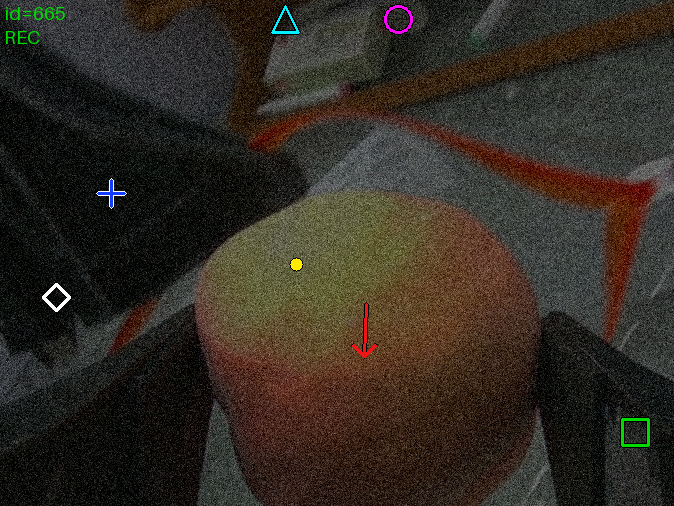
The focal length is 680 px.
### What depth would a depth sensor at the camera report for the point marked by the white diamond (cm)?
21.2 cm

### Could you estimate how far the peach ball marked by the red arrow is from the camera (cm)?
11.3 cm

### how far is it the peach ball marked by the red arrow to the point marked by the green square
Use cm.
4.5 cm

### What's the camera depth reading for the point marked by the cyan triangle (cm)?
70.5 cm

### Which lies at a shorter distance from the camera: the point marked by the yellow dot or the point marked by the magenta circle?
the point marked by the yellow dot

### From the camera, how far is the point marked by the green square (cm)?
8.1 cm

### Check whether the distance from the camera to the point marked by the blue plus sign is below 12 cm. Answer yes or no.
no

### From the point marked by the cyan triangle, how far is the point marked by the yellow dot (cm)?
63.4 cm

